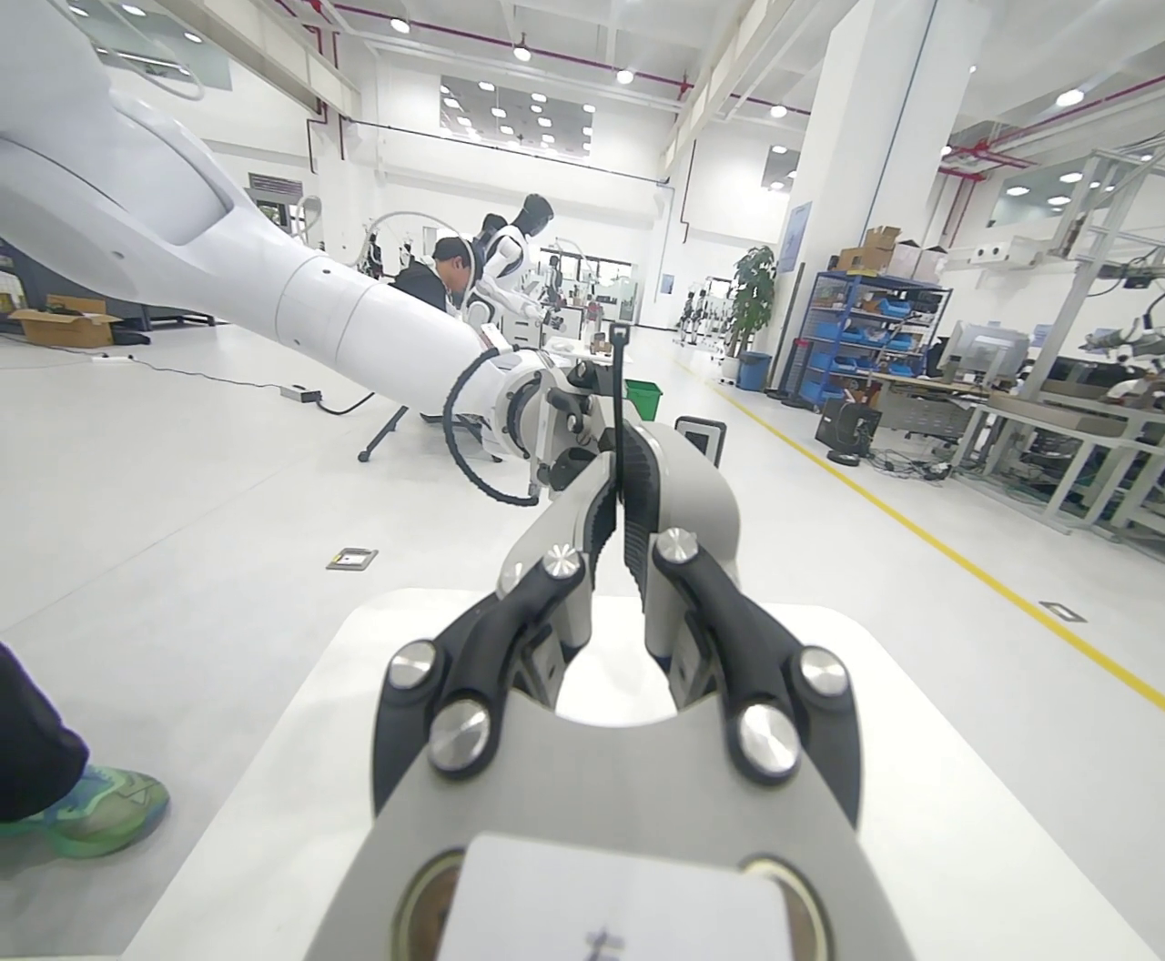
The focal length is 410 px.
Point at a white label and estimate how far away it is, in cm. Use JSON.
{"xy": [528, 899], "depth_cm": 4.2}
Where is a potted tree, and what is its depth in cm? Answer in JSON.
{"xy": [754, 285], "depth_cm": 500.0}
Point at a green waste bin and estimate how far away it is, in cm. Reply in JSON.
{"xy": [644, 395], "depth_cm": 261.5}
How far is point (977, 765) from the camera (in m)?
0.366
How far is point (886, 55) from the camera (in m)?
3.841
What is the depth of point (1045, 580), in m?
2.055
